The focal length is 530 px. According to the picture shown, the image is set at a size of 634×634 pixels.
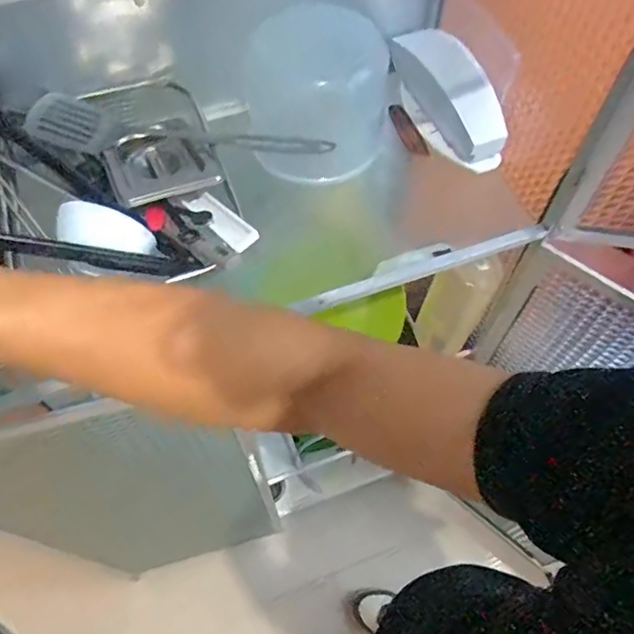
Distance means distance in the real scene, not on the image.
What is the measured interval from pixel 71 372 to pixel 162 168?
0.344 meters

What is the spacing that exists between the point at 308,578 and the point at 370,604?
0.156 meters

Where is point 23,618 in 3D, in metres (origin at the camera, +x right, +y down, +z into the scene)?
(-0.609, 0.625, 1.091)

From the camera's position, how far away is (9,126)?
1.847ft

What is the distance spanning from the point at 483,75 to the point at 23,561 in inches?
49.51

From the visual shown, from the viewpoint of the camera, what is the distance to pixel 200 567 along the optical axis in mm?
1247

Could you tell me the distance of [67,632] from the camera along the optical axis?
3.703 ft

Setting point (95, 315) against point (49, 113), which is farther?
point (49, 113)

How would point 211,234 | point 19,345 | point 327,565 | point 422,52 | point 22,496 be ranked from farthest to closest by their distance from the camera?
point 327,565, point 22,496, point 422,52, point 211,234, point 19,345

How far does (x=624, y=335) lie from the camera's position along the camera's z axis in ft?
1.981

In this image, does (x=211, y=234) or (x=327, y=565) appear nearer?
(x=211, y=234)

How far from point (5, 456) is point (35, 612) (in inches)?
13.12

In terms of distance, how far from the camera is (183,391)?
29.4cm

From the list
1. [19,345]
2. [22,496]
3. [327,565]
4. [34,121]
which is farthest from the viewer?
[327,565]

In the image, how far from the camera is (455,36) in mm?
650

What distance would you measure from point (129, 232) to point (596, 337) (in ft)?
1.775

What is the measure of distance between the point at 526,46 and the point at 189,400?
1.663ft

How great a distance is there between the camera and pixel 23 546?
1132 millimetres

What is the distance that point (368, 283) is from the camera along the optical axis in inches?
21.81

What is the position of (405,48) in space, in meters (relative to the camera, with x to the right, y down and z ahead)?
(0.110, -0.336, 0.663)

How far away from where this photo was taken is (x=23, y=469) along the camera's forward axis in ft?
3.786

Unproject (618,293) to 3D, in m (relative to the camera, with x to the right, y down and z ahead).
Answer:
(0.320, -0.025, 0.562)

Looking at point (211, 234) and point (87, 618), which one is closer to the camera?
point (211, 234)
